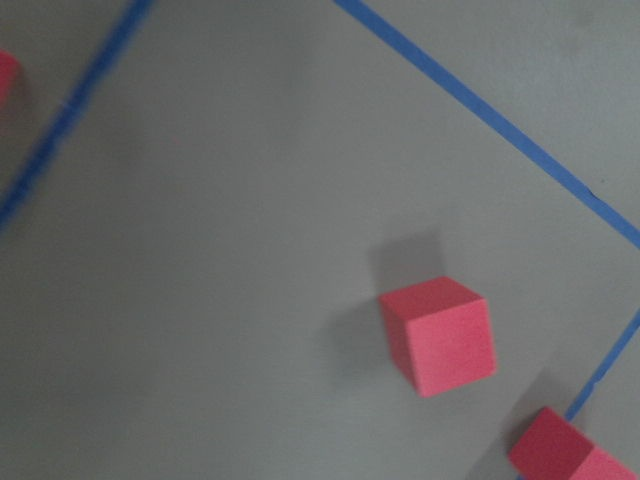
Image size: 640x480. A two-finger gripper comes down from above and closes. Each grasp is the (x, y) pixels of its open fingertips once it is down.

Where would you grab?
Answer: [[369, 342], [489, 318]]

